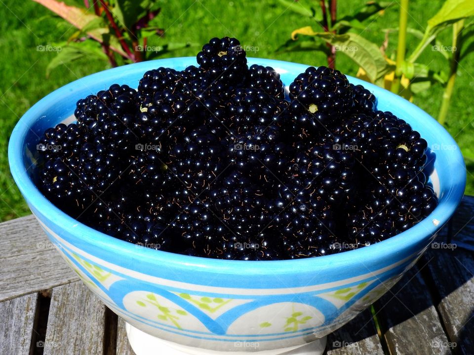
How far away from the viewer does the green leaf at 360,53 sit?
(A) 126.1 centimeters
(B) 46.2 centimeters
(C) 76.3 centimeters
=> (B) 46.2 centimeters
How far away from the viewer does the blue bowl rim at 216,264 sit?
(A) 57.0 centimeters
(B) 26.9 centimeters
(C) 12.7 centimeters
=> (B) 26.9 centimeters
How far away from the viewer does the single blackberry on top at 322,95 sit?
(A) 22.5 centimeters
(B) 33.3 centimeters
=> (B) 33.3 centimeters
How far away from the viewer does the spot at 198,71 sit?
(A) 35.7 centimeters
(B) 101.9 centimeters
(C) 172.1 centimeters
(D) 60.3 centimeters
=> (A) 35.7 centimeters
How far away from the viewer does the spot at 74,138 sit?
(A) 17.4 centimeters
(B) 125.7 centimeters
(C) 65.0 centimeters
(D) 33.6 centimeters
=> (D) 33.6 centimeters
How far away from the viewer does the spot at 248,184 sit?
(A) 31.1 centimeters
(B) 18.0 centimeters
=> (A) 31.1 centimeters
